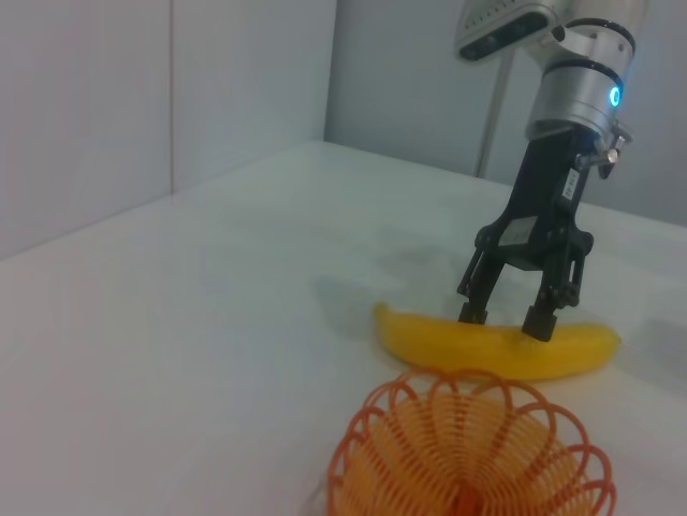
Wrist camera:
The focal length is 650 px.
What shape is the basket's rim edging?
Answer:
scalloped loops
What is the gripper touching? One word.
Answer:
banana
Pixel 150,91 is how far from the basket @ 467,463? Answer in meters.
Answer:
0.444
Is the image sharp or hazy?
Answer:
hazy and soft
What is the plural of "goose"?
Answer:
geese
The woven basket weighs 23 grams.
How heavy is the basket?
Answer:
23 grams
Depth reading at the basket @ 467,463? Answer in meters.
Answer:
0.362
